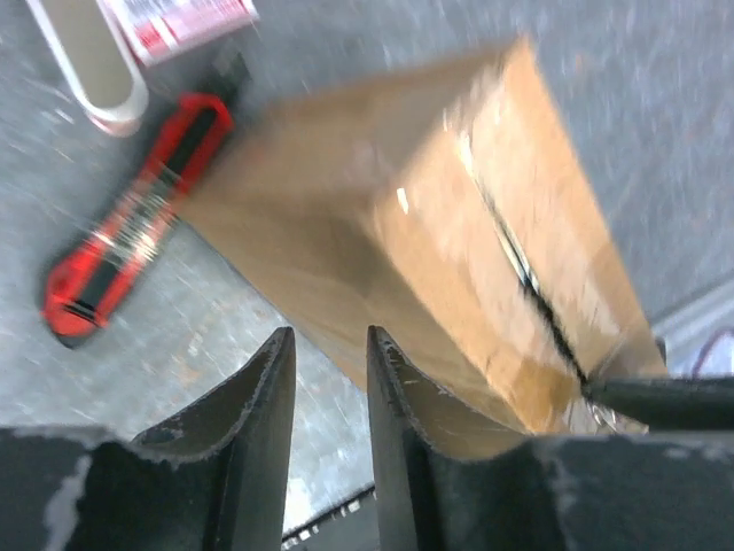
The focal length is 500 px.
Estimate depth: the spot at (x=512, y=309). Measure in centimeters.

The spot at (x=512, y=309) sits about 16.2 centimeters away.

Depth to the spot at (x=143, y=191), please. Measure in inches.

I'd say 9.6 inches.

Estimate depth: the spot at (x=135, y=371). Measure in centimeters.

That's 26.8 centimeters.

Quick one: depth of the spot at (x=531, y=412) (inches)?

It's about 7.0 inches away.

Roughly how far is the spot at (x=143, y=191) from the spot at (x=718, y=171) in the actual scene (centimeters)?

~59.0 centimeters

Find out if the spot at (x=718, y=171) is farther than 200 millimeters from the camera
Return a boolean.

True

